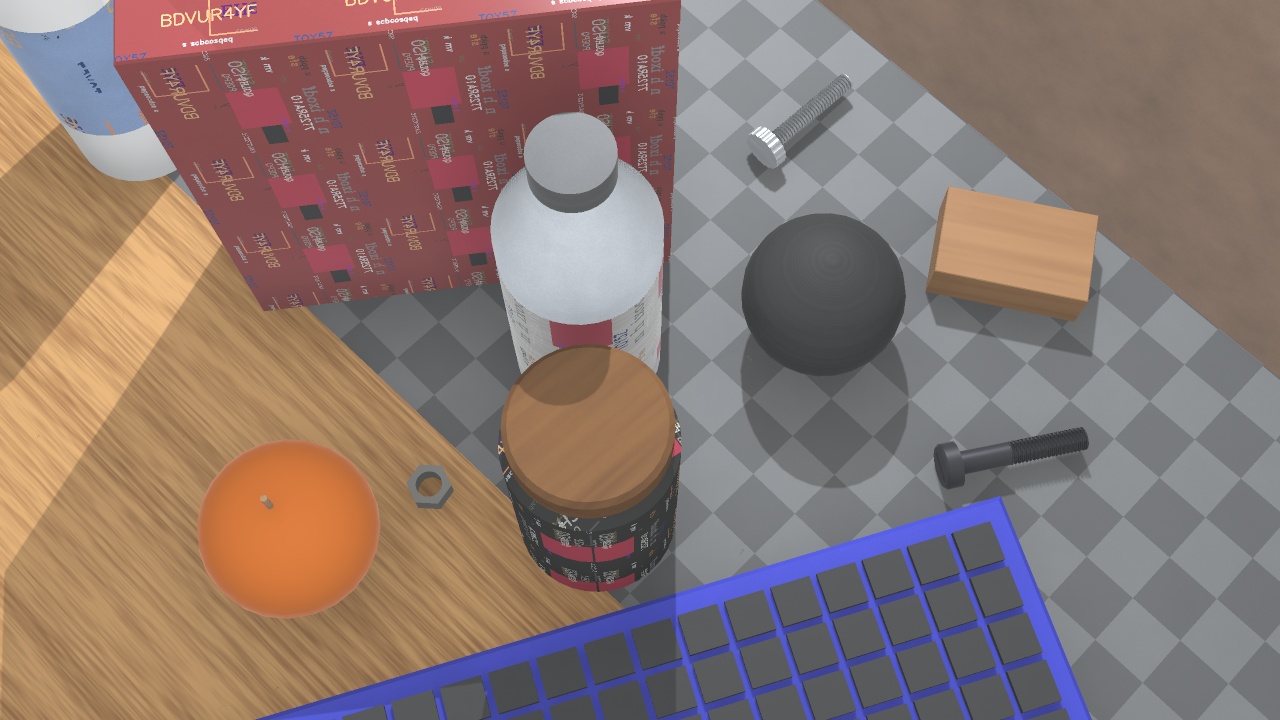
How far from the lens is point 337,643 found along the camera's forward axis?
0.572 m

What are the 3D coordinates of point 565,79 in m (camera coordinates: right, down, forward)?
(-0.025, -0.095, 0.488)

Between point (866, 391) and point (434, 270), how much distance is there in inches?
7.47

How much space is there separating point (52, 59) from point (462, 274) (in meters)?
0.181

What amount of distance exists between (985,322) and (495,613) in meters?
0.242

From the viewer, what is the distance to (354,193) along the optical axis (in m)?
0.540

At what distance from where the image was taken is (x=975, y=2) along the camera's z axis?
36.65 inches

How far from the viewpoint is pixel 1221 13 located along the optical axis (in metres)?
0.776

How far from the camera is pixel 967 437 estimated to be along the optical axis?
1.981 ft

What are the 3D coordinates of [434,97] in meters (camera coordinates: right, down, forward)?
(-0.069, -0.089, 0.487)

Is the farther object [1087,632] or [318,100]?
[1087,632]

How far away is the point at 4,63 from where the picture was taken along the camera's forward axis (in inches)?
26.40

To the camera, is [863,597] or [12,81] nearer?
[863,597]

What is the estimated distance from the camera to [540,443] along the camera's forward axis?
1.564 feet

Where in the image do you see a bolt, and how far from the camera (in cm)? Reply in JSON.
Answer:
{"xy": [1003, 454], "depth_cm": 58.6}

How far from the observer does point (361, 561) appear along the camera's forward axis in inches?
21.43

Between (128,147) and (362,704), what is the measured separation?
0.260 m

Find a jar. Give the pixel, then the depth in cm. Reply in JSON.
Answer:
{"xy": [592, 465], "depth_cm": 47.4}

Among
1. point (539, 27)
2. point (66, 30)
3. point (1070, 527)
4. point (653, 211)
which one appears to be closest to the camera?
point (539, 27)
